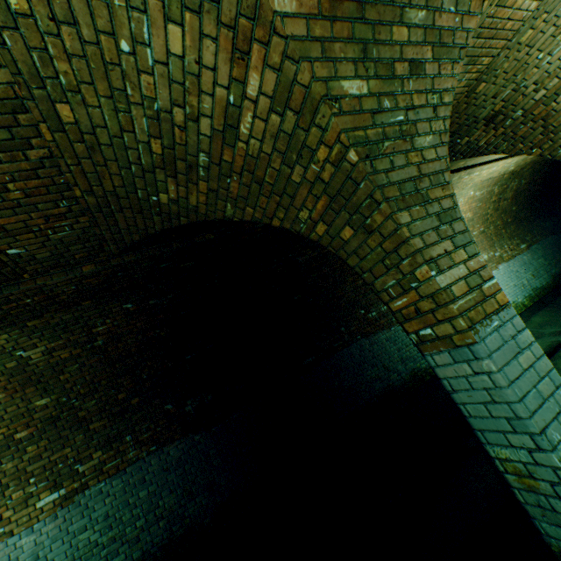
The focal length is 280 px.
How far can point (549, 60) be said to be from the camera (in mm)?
3695

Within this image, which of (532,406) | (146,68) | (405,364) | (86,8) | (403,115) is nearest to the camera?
(86,8)

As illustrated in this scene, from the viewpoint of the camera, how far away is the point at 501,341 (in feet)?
5.68

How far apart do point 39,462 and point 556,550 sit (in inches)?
252

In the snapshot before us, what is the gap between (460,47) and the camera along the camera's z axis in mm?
2047

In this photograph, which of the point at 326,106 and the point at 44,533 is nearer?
the point at 326,106

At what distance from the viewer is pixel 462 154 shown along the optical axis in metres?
5.04

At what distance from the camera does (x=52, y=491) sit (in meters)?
4.49

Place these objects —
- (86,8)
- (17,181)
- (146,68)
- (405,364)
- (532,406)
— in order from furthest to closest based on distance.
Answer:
(405,364), (17,181), (146,68), (532,406), (86,8)

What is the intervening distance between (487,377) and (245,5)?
242 cm

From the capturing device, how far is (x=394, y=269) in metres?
1.97

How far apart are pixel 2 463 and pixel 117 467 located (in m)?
1.64

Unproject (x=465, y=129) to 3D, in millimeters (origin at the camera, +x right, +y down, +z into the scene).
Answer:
(3044, -2483, 4605)

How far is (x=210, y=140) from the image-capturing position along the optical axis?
2104 millimetres

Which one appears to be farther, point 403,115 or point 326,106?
point 403,115

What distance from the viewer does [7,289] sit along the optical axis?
3152 millimetres

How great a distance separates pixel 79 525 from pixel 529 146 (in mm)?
9499

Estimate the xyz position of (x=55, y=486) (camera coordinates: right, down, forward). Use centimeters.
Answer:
(-363, 331, 452)

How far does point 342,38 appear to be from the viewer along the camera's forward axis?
158cm

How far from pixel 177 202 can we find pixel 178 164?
513 millimetres

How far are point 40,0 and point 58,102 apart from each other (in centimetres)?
56

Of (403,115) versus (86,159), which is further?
(86,159)

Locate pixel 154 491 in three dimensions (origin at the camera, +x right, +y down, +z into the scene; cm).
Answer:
(-218, 365, 486)
